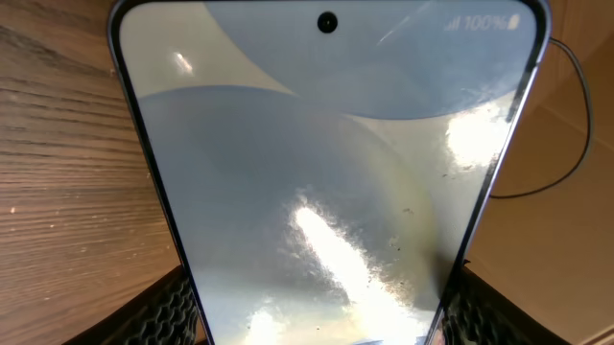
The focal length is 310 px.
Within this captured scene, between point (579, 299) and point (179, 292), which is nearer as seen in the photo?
point (179, 292)

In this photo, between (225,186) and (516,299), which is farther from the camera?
(516,299)

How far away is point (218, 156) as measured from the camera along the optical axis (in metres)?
0.066

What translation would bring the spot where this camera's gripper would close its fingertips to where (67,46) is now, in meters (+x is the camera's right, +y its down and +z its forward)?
(-0.079, -0.076, 0.008)

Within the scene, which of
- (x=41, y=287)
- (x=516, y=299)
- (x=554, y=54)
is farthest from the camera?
(x=516, y=299)

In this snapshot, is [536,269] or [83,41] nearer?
[83,41]

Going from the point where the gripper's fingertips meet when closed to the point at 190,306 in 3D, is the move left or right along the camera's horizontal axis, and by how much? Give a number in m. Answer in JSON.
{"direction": "left", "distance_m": 0.029}

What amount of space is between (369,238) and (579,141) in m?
0.877

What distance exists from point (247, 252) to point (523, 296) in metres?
0.938

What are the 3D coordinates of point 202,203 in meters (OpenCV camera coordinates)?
(-0.024, 0.007, 0.072)

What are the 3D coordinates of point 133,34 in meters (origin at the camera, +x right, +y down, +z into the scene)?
(-0.030, -0.024, 0.054)

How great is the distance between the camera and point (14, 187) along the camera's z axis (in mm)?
124

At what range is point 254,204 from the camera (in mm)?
72

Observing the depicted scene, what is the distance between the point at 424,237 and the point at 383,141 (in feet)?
0.094

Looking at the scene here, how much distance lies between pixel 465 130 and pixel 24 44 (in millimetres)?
129

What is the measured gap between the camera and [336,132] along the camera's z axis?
0.063 m

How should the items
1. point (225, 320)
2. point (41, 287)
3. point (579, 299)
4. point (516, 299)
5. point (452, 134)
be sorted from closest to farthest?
point (452, 134)
point (225, 320)
point (41, 287)
point (579, 299)
point (516, 299)

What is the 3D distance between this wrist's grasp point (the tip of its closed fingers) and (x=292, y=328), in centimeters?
1.5

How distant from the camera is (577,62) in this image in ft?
2.150

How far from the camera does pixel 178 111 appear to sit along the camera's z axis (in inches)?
2.40

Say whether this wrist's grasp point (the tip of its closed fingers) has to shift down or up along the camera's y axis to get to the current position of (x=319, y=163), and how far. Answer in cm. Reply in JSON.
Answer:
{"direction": "up", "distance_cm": 3.6}

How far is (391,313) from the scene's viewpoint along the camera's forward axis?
0.092 m

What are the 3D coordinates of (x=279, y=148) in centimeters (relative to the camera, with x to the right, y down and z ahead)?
(-0.6, -0.5, 6.5)

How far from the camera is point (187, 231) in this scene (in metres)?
0.076

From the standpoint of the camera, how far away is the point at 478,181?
0.068 meters

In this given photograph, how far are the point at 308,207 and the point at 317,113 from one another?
0.023 metres

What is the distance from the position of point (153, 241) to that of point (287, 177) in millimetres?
171
